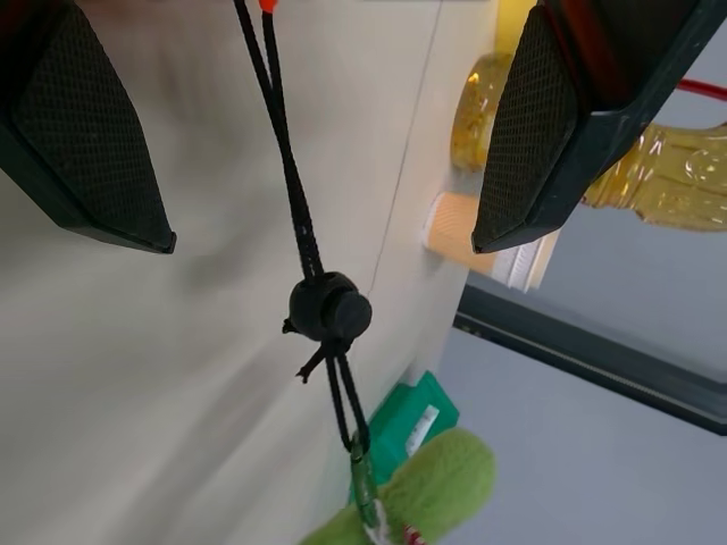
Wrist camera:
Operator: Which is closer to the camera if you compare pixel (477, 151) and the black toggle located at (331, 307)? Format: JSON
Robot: {"value": "black toggle located at (331, 307)"}
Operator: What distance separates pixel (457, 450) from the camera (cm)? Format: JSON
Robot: {"value_cm": 13.6}
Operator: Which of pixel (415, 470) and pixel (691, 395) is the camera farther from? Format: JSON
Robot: {"value": "pixel (691, 395)"}
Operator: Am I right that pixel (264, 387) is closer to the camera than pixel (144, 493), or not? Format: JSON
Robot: {"value": false}
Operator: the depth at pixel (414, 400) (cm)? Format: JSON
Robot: {"value_cm": 49.1}
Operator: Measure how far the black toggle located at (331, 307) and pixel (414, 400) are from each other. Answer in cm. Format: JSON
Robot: {"value_cm": 41.8}
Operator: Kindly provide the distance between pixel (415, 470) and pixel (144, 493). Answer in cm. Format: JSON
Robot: {"value_cm": 11.2}
